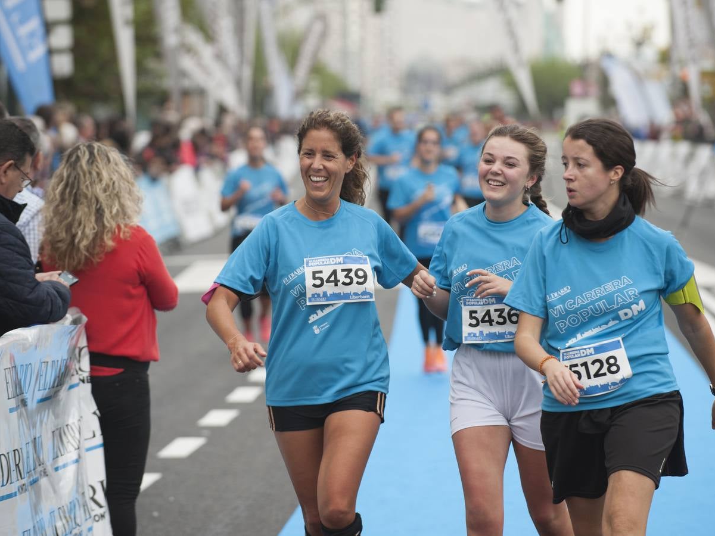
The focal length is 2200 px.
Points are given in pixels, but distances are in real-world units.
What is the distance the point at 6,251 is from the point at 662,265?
264 centimetres

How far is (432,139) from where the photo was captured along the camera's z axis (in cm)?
2000

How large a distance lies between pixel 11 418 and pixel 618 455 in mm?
2371

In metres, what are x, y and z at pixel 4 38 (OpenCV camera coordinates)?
(-4.49, -2.92, 27.95)

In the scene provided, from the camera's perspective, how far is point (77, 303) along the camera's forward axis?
984 cm

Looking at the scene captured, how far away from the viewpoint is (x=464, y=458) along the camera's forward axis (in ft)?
28.8

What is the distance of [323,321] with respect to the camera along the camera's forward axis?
345 inches

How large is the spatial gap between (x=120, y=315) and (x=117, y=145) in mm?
25015

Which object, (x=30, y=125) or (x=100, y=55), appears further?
(x=100, y=55)

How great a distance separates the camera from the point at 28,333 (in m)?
8.88

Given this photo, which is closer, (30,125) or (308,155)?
(308,155)

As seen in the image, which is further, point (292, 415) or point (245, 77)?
point (245, 77)

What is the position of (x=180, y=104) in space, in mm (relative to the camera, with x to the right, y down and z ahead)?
(-4366, -4042, 54325)

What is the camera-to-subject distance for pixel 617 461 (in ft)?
25.1

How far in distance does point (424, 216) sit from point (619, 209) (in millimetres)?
11720

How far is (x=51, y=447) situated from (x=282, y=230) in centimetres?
136

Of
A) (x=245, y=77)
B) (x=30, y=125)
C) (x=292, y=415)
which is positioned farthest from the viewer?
(x=245, y=77)

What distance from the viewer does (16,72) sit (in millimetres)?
28293

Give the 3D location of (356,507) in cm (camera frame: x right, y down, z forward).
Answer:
(-1, 138, 1266)

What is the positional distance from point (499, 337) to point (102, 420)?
76.8 inches

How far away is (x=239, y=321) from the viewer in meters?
25.5

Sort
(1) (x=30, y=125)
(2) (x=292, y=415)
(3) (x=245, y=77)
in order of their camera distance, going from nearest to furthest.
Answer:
(2) (x=292, y=415) < (1) (x=30, y=125) < (3) (x=245, y=77)

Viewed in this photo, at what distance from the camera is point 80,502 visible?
31.4ft
